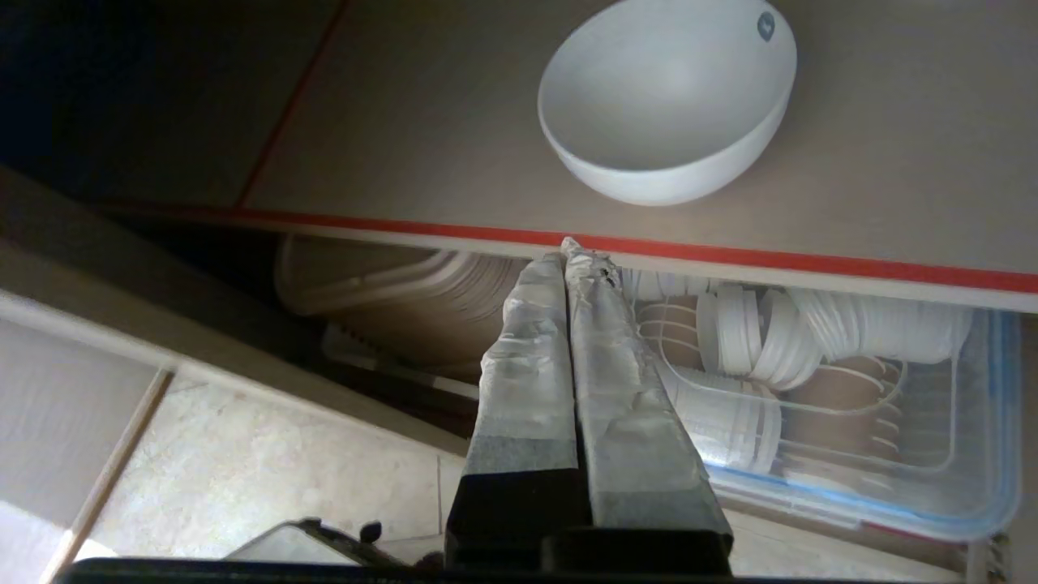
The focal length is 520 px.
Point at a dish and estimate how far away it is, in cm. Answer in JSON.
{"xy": [661, 114], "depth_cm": 27.8}
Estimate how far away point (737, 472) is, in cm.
39.2
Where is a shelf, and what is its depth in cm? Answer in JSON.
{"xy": [454, 138], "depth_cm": 35.8}
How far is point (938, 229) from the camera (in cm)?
22.7
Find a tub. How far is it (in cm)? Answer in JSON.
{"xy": [985, 454], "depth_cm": 34.3}
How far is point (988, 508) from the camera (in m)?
0.325
